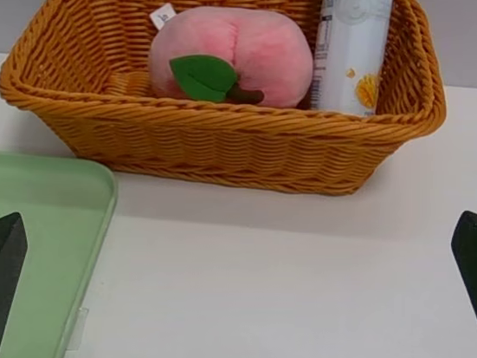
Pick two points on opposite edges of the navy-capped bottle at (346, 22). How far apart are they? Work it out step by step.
Actual size ≈ 4.8 cm
Endpoints: (320, 19), (388, 29)
Size in pixels = √((388 - 320)² + (29 - 19)²) = 69 px
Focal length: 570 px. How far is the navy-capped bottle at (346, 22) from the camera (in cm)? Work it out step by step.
Distance = focal length × actual size / size in pixels = 570 × 4.8 / 69 = 39.7 cm
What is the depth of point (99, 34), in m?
0.496
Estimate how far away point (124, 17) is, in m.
0.496
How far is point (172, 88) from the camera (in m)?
0.405
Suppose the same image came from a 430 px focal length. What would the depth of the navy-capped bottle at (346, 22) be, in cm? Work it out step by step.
Distance = focal length × actual size / size in pixels = 430 × 4.8 / 69 = 29.9 cm
